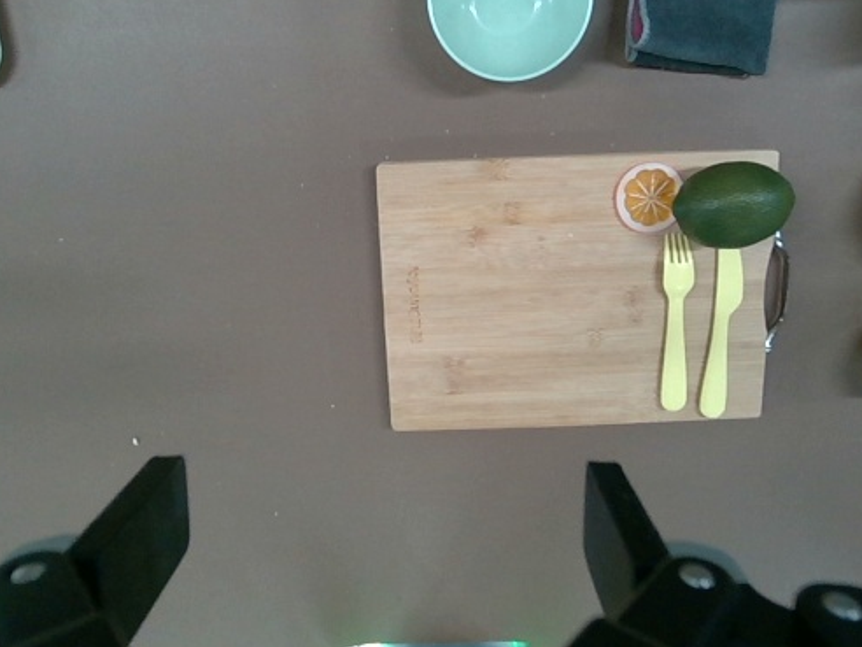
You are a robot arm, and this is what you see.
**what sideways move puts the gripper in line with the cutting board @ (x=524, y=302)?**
Right by 8.9 centimeters

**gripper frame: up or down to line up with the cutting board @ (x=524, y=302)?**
Down

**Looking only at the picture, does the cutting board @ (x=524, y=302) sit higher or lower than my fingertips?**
Higher

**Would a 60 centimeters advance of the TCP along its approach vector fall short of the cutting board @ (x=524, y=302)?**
No

